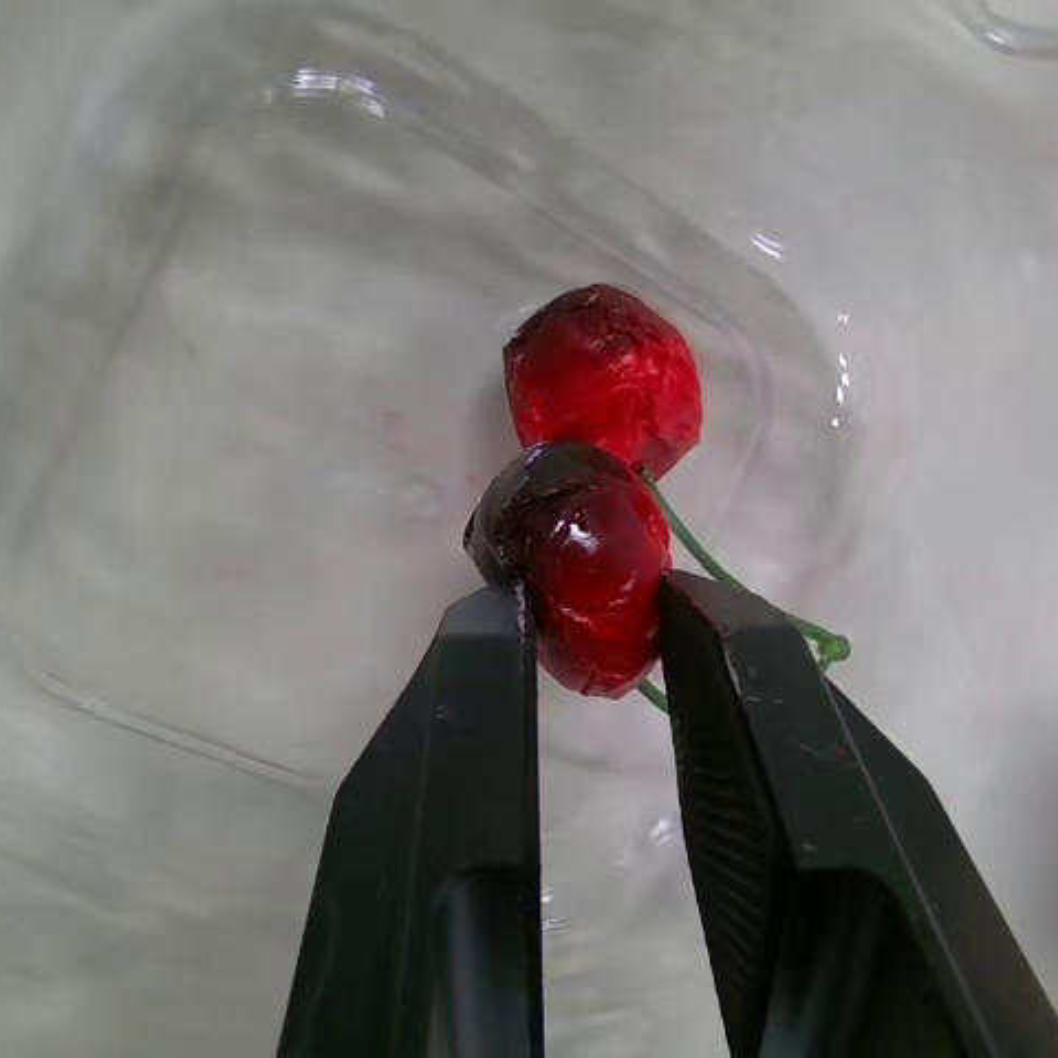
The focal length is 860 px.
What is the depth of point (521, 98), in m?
0.139
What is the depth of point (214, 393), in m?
0.136
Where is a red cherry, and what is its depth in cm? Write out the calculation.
Pixel: (598, 373)
Edges: (504, 351), (700, 397)
Size in the image = sqrt((700 - 504)^2 + (397 - 351)^2) = 201 px
True size ≈ 2.9 cm
Depth = focal length * true size / size in the image = 860 * 2.9 / 201 = 12.4 cm
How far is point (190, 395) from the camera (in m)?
0.135
